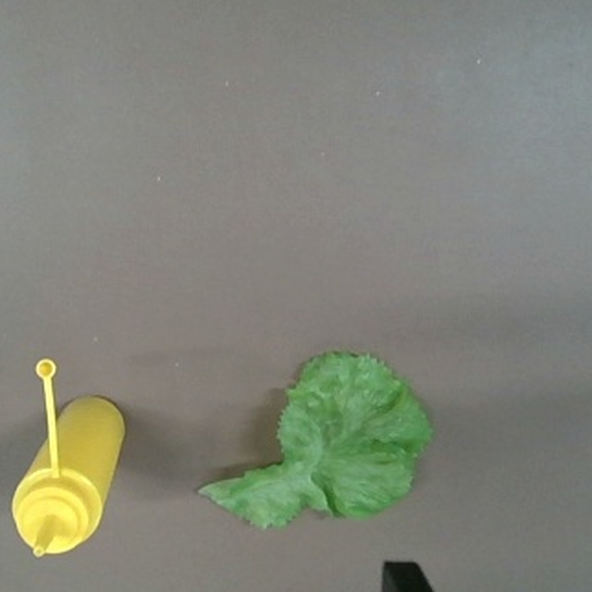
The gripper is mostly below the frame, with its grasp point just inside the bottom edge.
- From the jaws, how far left or right is the green lettuce leaf located at (x=355, y=429)?
- right by 4.2 in
- Please estimate how far the green lettuce leaf located at (x=355, y=429) lies ahead of the gripper tips along its pointing axis.
- about 13.6 in
- Which way should I jog the tool to line it up with the yellow squeeze bottle located at (x=61, y=497), left or right?
- left
